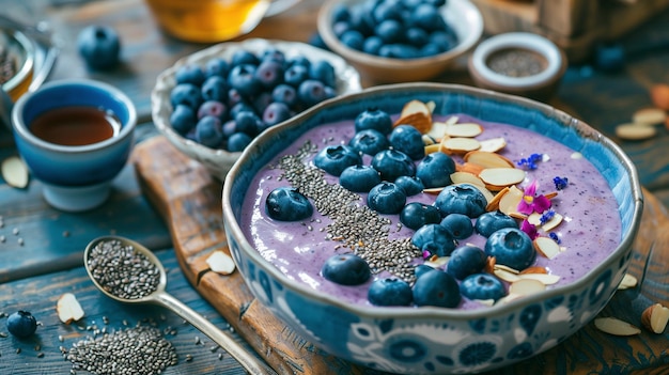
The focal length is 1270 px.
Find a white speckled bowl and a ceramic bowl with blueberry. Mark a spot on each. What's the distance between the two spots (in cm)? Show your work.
White speckled bowl: at (228, 51), depth ≈ 67.3 cm
Ceramic bowl with blueberry: at (243, 94), depth ≈ 62.8 cm
Difference in the image plane ≈ 2.8 cm
Depth difference = 67.3 - 62.8 = 4.5 cm
Total distance = √(difference in the image plane² + depth difference²) = √(2.8² + 4.5²) = 5.3 cm
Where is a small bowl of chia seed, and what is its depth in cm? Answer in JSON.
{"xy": [518, 65], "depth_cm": 68.4}
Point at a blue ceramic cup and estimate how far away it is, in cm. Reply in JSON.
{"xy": [75, 161], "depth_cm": 60.2}
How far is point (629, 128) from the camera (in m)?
0.67
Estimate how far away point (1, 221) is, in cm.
62.1
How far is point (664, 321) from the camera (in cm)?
54.8
